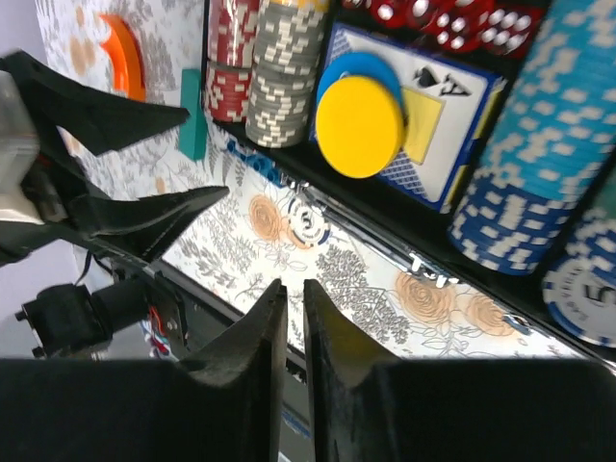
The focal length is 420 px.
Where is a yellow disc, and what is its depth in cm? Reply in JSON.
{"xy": [360, 117], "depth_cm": 20.3}
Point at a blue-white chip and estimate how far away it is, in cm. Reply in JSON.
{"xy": [615, 320], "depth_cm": 15.5}
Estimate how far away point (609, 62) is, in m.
0.126
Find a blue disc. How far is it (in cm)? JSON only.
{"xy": [357, 63], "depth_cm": 20.3}
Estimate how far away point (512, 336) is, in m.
0.225
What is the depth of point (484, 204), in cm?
16.6
